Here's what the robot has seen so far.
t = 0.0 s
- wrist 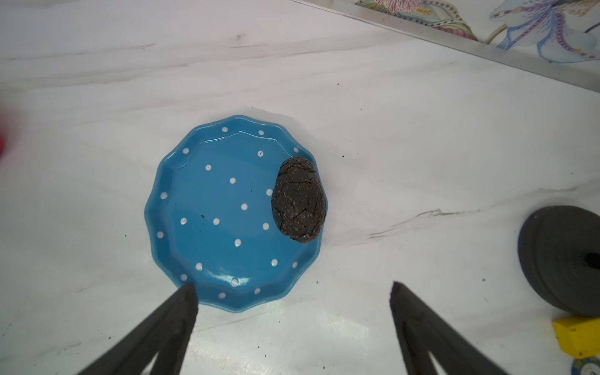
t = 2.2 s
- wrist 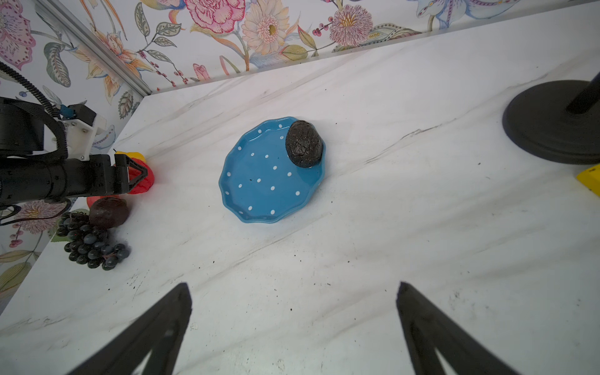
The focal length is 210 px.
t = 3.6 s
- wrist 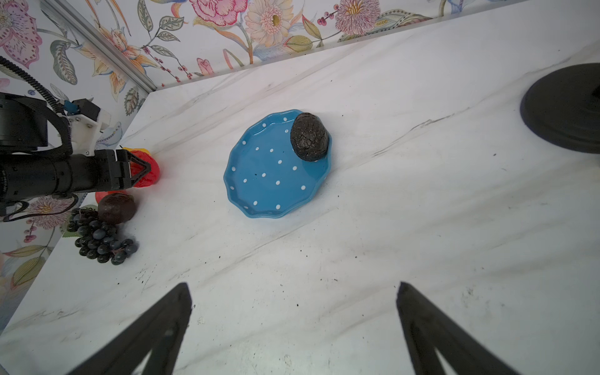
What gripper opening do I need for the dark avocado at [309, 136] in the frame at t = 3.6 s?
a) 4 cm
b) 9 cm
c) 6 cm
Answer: c
